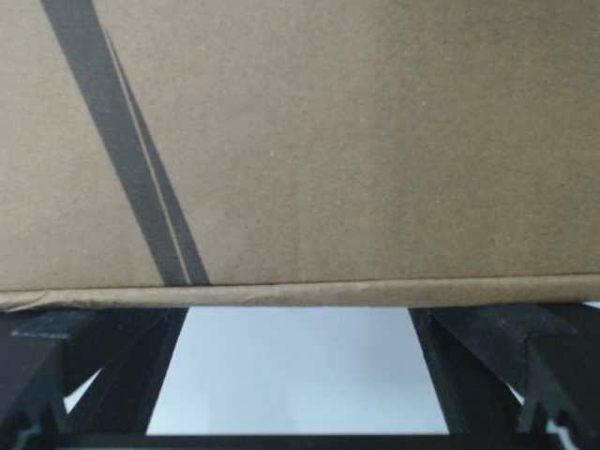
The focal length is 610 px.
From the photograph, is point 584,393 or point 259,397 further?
point 259,397

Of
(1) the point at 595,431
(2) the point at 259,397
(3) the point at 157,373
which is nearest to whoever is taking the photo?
(1) the point at 595,431

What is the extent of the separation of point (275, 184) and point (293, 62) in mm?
17

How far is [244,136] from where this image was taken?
0.281 feet

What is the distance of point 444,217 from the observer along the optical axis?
0.294 feet

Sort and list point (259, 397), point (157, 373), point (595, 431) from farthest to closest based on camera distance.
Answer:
point (259, 397)
point (157, 373)
point (595, 431)

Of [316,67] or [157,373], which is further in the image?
[157,373]

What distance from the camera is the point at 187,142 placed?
8.6 centimetres

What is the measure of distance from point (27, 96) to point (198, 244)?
32 mm

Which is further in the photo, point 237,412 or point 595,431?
point 237,412

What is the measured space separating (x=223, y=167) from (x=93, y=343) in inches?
1.45

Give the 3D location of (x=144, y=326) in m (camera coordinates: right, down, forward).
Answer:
(-0.030, 0.019, 0.122)

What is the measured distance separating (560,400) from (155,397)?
8.3 cm

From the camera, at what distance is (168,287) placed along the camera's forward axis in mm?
96

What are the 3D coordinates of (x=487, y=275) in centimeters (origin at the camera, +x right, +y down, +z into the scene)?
(2.9, 0.6, 9.3)

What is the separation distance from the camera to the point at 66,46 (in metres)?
0.082

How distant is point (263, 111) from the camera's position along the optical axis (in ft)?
0.276

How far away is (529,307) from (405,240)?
25mm

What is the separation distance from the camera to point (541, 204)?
8.9 centimetres

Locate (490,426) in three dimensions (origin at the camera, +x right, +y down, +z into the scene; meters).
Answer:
(0.036, 0.036, 0.114)

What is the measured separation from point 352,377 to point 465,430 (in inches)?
5.94

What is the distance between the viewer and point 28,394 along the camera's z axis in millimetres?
80

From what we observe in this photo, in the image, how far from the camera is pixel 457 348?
12.8 cm
